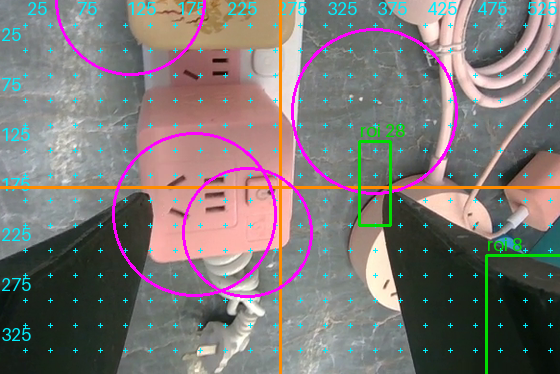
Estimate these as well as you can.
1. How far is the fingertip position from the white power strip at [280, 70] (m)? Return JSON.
{"estimate_m": 0.084}
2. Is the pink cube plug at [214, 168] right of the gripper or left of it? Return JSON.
{"estimate": "left"}
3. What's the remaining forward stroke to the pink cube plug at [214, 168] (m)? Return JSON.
{"estimate_m": 0.014}
